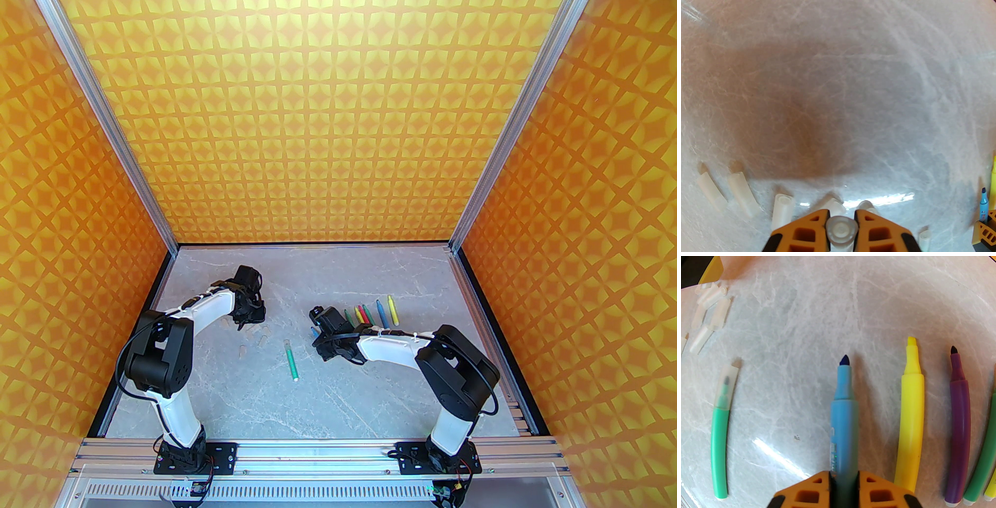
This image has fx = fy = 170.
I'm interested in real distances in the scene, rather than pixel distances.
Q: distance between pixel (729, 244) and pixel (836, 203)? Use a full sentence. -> The Euclidean distance from pixel (729, 244) to pixel (836, 203) measures 147 millimetres.
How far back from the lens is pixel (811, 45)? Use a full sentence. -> The distance between the lens and pixel (811, 45) is 102 millimetres.
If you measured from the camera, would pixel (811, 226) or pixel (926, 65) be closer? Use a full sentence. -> Of pixel (811, 226) and pixel (926, 65), the one in front from the camera's view is pixel (811, 226).
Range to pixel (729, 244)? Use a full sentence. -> From the look of it, pixel (729, 244) is 121 millimetres from the camera.
